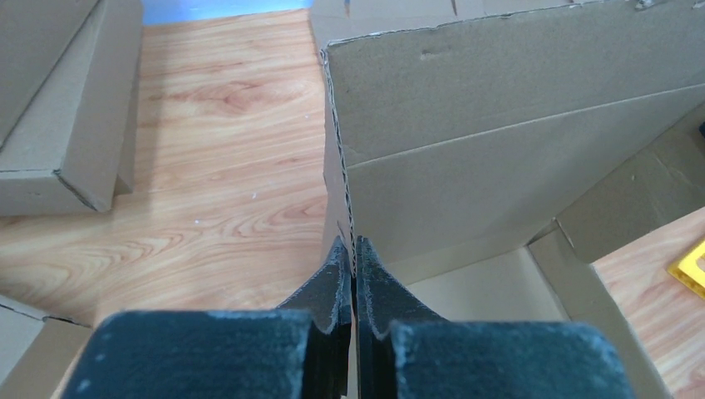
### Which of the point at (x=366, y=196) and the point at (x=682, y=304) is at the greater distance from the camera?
the point at (x=682, y=304)

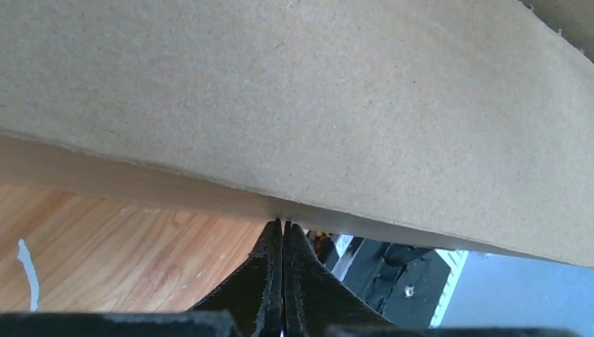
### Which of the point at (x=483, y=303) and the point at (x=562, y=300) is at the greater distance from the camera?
the point at (x=562, y=300)

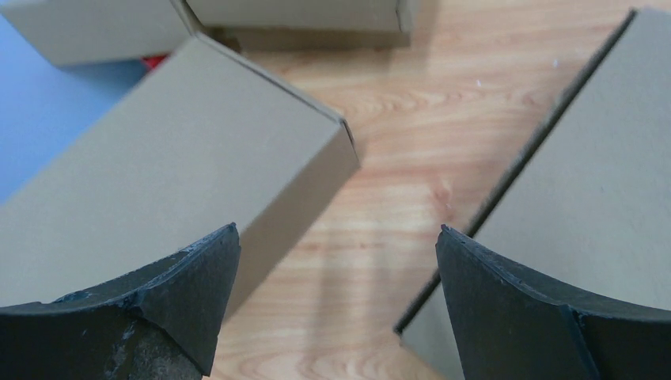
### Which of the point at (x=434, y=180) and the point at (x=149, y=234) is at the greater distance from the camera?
the point at (x=434, y=180)

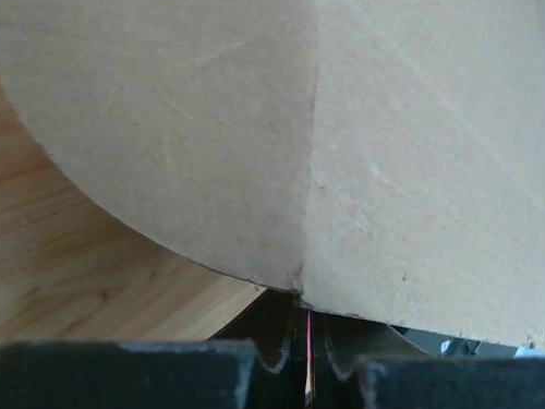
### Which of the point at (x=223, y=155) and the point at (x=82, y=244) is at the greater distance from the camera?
the point at (x=82, y=244)

